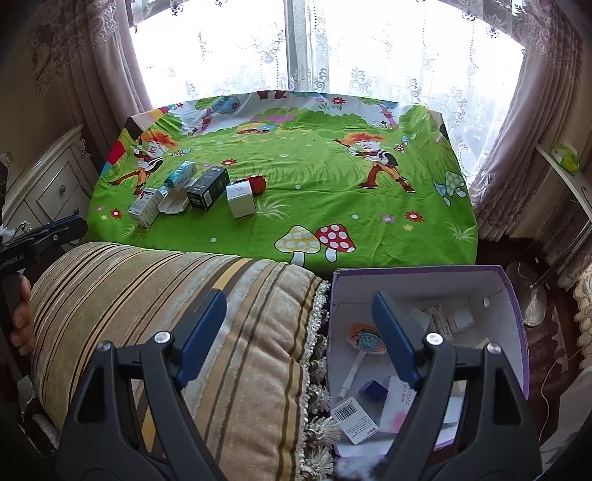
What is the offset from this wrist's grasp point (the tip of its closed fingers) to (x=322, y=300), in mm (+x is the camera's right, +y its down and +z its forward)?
(26, 47, 129)

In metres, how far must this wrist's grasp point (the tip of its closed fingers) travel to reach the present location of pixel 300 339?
0.09

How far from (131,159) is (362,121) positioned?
682 millimetres

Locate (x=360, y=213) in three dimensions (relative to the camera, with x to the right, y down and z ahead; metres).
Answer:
(0.101, -0.027, 0.368)

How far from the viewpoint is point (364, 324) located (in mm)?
333

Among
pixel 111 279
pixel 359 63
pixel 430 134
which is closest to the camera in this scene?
pixel 111 279

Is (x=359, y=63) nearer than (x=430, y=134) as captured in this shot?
No

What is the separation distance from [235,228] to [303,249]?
0.382 ft

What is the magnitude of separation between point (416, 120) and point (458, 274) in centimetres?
43.3

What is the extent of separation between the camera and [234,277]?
0.23 meters

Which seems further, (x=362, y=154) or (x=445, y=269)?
(x=362, y=154)

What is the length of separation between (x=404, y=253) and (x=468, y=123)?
2.683 ft

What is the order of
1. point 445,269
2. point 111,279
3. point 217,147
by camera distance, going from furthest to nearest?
point 217,147, point 445,269, point 111,279

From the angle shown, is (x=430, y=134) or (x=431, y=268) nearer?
(x=431, y=268)

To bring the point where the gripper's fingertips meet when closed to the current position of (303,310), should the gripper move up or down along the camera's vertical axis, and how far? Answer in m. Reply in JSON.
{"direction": "down", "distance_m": 0.047}

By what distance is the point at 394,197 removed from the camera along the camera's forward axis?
395 millimetres

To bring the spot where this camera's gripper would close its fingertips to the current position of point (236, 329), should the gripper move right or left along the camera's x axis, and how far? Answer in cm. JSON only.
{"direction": "left", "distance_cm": 5.3}

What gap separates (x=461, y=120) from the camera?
669 mm

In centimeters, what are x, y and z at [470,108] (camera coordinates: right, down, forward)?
(68.6, -48.9, 62.2)

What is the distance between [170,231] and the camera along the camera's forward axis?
35.6 centimetres

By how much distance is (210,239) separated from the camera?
34.2 cm

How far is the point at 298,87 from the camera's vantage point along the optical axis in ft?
2.32

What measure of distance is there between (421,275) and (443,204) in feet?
0.53

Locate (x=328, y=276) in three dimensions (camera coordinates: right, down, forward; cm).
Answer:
(3.9, 6.4, 30.5)

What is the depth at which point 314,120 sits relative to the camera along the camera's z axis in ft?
2.06

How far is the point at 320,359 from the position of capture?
0.20 meters

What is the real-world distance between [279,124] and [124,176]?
46.6 centimetres
